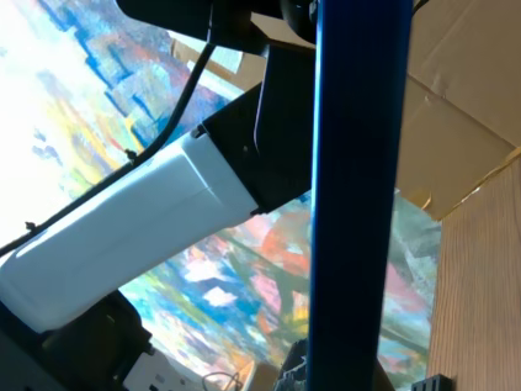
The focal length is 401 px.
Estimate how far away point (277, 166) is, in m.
0.204
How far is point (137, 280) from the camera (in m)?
1.444
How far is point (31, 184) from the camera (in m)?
1.196
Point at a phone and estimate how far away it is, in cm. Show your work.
Position in the image: (352, 185)
Opposite edges: (313, 217), (391, 224)
Span in pixels = sqrt((391 - 313)^2 + (224 - 217)^2) = 78 px
Actual span: about 1.1 cm
Depth = focal length * actual span / span in pixels = 401 * 1.1 / 78 = 5.7 cm
